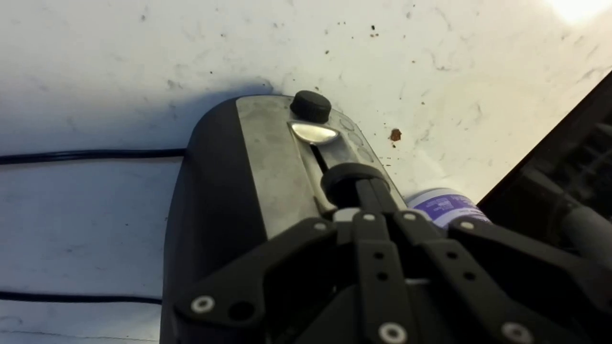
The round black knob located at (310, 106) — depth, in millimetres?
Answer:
approx. 240 millimetres
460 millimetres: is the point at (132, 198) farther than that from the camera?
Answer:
no
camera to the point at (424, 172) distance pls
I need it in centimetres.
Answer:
approx. 37.5 centimetres
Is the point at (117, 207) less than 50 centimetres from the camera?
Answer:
yes
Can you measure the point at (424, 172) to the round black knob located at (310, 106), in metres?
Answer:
approx. 0.187 metres
